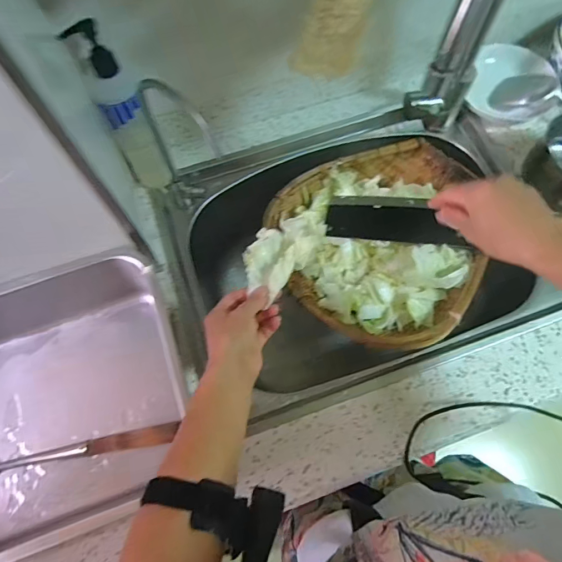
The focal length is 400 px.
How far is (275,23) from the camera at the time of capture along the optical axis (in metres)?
0.638

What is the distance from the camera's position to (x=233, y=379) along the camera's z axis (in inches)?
15.05

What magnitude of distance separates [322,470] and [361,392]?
0.354 feet

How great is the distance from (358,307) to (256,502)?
320mm

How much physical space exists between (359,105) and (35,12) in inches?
18.91

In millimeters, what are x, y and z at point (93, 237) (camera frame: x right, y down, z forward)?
(-301, -69, 647)

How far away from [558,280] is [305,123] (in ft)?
1.582

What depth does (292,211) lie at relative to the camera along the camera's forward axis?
68.8 centimetres

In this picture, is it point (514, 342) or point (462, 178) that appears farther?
point (462, 178)

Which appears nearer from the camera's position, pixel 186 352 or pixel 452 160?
pixel 186 352

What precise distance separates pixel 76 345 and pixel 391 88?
64.1 cm

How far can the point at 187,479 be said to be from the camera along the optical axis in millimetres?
319

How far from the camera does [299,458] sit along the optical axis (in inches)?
19.73

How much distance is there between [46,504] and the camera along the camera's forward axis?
1.581ft

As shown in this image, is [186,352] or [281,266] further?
[186,352]

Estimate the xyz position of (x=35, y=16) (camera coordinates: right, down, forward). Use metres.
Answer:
(-0.257, -0.277, 0.424)

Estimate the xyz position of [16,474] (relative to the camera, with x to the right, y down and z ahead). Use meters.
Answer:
(-0.321, 0.235, 0.491)

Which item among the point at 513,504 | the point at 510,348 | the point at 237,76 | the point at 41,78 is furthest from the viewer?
the point at 237,76

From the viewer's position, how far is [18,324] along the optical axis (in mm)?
552

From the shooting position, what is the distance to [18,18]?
40.8 cm

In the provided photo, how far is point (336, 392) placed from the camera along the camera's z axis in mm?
538

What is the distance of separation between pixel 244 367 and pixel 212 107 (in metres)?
0.437

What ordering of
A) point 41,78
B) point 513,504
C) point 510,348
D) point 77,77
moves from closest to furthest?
point 513,504
point 41,78
point 77,77
point 510,348
